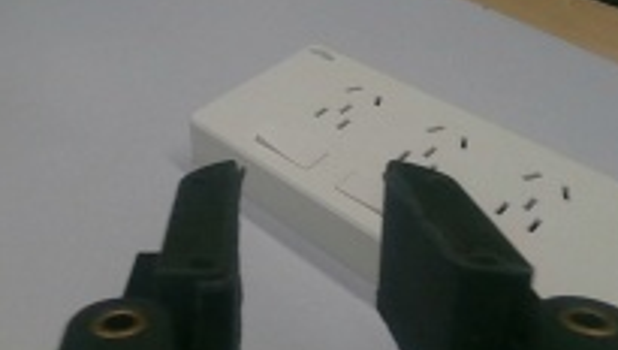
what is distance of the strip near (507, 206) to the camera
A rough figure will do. ~25 centimeters
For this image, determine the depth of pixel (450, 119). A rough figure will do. ~29 centimeters
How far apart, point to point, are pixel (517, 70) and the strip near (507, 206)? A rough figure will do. ~14 centimeters
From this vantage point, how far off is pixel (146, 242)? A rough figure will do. ~26 centimeters
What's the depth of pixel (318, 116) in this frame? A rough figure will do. ~29 centimeters
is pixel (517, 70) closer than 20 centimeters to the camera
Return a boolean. false
